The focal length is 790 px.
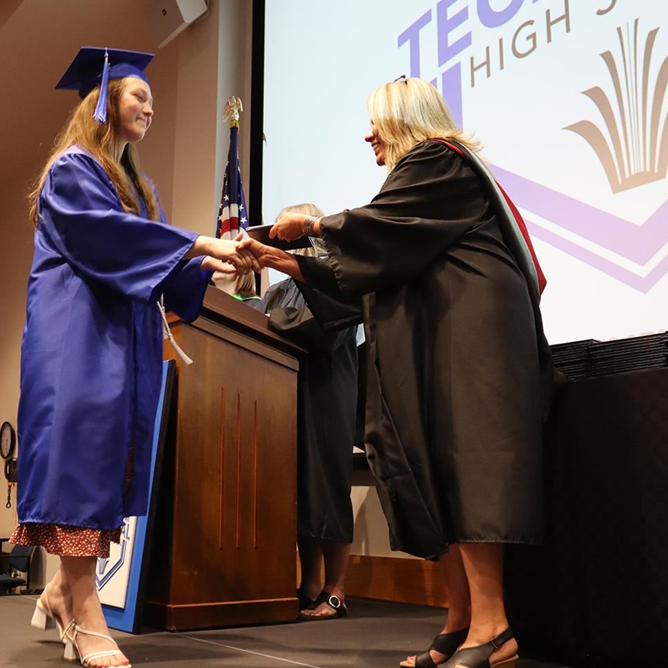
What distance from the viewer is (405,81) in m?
2.16

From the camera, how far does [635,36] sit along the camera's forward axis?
9.54 ft

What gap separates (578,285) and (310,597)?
1624mm

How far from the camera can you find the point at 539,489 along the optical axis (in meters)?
1.75

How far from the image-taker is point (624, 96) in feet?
9.64

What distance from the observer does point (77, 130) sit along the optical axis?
2.17 metres

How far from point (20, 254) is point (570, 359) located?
7638 mm

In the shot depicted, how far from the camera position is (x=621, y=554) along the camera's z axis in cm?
188

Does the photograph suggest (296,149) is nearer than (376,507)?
No

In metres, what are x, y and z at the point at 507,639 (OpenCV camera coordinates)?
(0.38, 0.67, 1.72)

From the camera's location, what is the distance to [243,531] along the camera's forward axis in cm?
260

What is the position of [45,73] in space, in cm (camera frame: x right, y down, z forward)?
(-258, -232, 702)

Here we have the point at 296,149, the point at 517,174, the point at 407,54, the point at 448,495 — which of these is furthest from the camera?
the point at 296,149

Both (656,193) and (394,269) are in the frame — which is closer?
(394,269)

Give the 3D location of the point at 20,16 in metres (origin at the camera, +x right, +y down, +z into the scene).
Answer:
(-2.46, -2.49, 6.18)

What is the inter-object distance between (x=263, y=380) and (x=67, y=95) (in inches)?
220

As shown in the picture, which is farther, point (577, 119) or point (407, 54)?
point (407, 54)

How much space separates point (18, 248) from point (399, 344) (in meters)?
7.69

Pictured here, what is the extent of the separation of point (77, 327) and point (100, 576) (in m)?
1.07

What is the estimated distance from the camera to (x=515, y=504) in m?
1.69

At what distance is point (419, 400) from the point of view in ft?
6.11

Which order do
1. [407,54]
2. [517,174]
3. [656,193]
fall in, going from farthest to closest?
[407,54] → [517,174] → [656,193]

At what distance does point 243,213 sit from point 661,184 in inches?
104
